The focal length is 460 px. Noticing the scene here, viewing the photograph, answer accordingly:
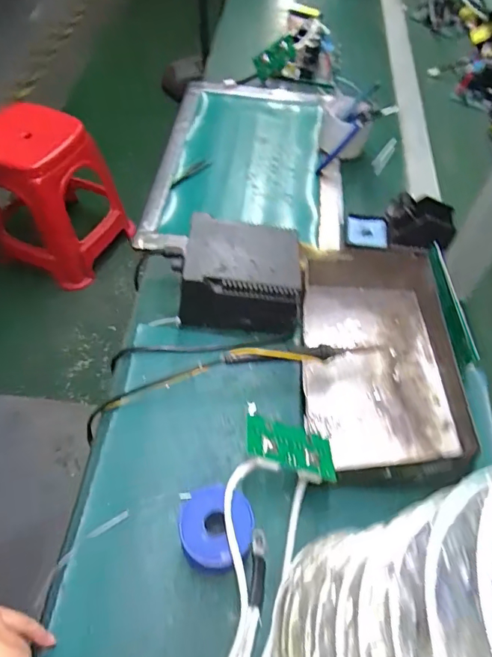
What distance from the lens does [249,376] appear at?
1.770ft

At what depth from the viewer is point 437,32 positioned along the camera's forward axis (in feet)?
3.60

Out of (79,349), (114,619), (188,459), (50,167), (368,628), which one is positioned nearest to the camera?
(368,628)

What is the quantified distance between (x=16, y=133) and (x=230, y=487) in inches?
53.86

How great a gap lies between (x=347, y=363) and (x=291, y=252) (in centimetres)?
15.3

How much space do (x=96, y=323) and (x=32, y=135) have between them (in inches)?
23.47

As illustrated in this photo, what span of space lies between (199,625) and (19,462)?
102.6 cm

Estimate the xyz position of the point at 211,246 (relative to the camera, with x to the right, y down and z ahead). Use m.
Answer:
(-0.040, -0.096, 0.540)

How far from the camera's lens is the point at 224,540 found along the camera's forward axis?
1.289 feet

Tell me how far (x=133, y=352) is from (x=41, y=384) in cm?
97.6

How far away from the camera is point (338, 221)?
0.72m

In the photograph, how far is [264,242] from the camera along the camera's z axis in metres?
0.57

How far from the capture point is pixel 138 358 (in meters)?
0.55

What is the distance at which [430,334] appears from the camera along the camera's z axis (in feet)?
1.85

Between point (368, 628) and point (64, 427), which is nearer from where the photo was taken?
point (368, 628)

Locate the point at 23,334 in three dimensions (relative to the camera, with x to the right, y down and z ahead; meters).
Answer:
(-0.718, 0.018, 1.480)

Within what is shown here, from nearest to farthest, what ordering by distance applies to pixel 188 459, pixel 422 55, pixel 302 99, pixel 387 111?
1. pixel 188 459
2. pixel 387 111
3. pixel 302 99
4. pixel 422 55

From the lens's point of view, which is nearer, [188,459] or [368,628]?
[368,628]

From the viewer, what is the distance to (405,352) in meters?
0.56

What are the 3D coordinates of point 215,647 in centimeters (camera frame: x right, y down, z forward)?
(-2.6, 27.7, 39.9)

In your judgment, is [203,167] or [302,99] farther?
[302,99]

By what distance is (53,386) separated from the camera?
138.0 cm

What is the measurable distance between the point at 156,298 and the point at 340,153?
408mm
